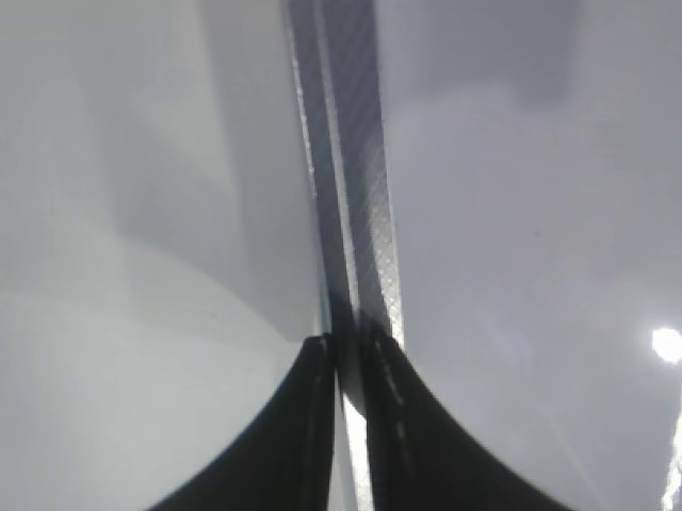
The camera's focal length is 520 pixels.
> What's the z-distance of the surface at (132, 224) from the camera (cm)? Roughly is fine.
approximately 12 centimetres
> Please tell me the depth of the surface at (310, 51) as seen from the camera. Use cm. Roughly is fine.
approximately 11 centimetres
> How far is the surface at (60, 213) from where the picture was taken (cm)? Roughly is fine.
approximately 12 centimetres
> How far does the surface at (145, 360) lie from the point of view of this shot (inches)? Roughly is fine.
approximately 5 inches
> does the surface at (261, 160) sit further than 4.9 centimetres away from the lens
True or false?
true
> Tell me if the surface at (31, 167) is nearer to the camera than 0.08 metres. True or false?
false
